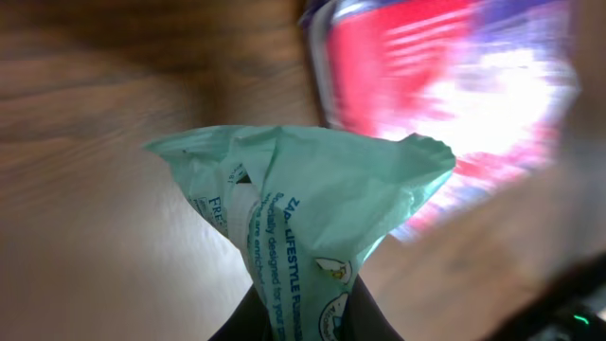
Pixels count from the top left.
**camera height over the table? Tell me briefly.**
It's 16.1 centimetres up.

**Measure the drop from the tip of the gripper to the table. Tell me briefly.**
I'd estimate 9.2 centimetres.

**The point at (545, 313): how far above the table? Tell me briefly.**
It's 1.8 centimetres up.

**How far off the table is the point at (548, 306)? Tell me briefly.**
Its height is 1.5 centimetres.

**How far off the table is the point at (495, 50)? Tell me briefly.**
It's 0.0 centimetres up.

